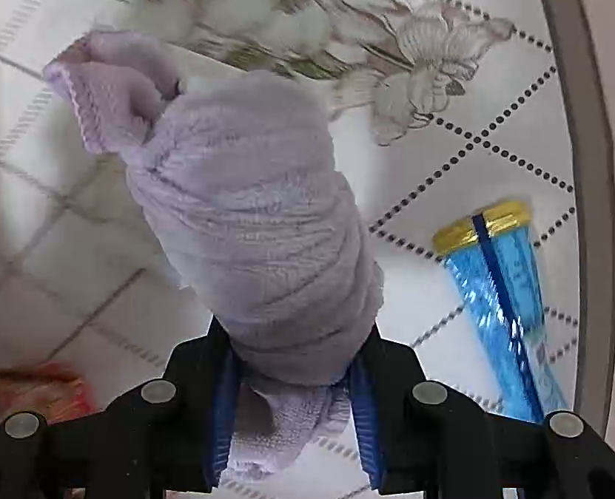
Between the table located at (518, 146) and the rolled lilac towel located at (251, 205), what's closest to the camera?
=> The rolled lilac towel
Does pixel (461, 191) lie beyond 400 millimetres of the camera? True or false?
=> False
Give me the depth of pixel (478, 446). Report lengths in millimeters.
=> 67 millimetres
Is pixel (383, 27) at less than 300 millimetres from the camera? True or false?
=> True
